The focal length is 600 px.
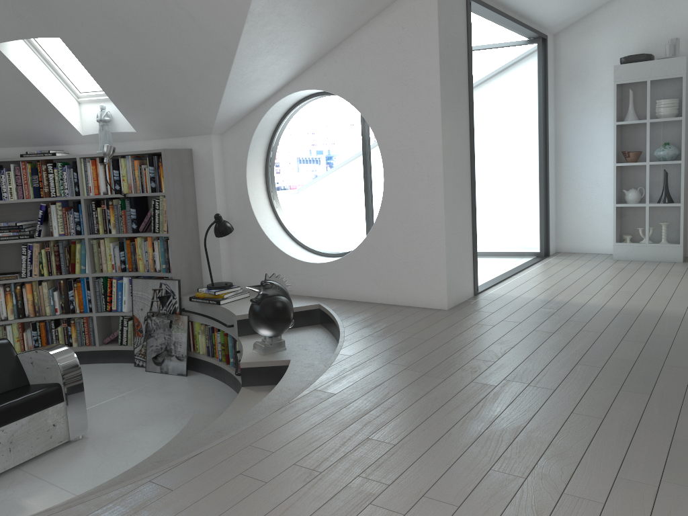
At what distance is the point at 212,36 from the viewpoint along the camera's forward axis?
4.11m

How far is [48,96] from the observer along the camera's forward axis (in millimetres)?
5367

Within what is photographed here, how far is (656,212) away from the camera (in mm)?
25611

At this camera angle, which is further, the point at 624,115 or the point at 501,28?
the point at 624,115

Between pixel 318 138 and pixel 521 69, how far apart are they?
12726mm

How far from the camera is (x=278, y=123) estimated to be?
5.53 meters

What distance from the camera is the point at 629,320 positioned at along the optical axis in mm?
3968

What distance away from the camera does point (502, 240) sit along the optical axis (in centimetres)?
2792

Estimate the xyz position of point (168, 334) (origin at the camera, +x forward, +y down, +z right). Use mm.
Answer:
(5490, 868, -1620)

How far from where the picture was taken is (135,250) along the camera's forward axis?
5.76 m

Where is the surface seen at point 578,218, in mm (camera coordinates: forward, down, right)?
(6773, -244, 2671)

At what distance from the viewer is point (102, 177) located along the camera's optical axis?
5.68 metres

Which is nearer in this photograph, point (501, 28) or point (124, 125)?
point (124, 125)

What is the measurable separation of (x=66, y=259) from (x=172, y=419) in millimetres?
2304

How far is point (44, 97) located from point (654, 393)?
5238 mm

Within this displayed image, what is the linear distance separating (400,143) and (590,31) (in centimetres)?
331

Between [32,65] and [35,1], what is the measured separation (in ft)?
3.42

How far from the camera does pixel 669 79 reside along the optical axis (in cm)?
2499

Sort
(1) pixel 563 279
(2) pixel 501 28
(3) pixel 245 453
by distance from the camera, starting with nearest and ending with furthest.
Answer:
(3) pixel 245 453
(1) pixel 563 279
(2) pixel 501 28

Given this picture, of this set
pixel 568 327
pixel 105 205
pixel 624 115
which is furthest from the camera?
pixel 624 115

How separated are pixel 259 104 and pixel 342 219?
1994cm

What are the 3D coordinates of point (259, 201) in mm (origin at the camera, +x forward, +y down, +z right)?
(5597, -359, -792)

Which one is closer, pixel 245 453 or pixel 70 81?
pixel 245 453
